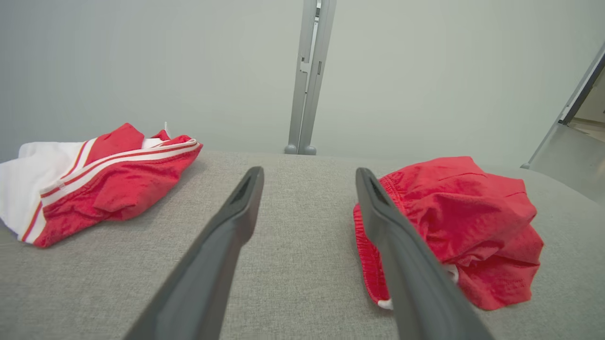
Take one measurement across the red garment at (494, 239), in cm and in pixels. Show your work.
Physical size ≈ 15.1 cm
Edges: (433, 160), (530, 285)
Size in pixels = √((530 - 433)² + (285 - 160)²) = 158 px
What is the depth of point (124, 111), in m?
0.631
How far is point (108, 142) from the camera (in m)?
0.289
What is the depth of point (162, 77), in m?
0.602
